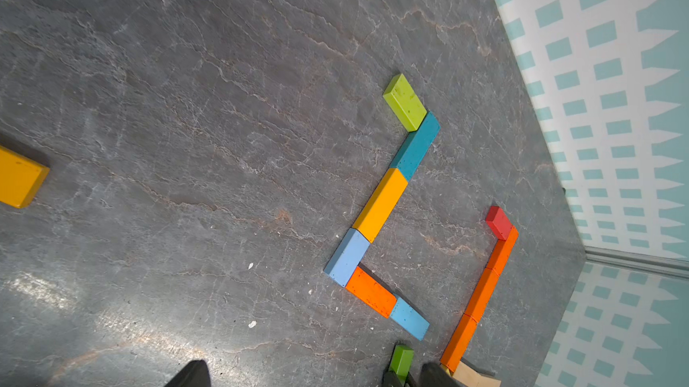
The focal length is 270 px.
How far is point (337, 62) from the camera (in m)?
0.29
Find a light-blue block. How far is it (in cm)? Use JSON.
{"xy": [350, 252], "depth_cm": 31.3}
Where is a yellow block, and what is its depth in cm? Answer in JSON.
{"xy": [387, 194], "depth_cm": 33.0}
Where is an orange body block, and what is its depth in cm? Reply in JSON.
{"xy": [363, 285], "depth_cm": 33.1}
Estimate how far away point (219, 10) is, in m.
0.23
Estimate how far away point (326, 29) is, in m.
0.28
